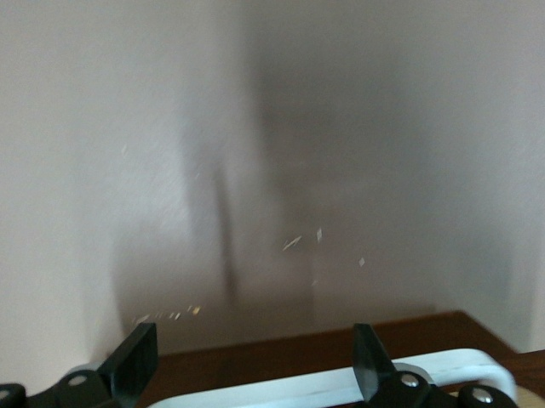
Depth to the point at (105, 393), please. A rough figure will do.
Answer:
approx. 4 in
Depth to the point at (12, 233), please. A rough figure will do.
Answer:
approx. 10 in
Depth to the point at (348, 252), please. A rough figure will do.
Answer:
approx. 11 in
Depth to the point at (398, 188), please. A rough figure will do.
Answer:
approx. 11 in
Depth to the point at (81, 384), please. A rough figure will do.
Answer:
approx. 4 in
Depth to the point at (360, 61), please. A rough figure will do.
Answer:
approx. 10 in
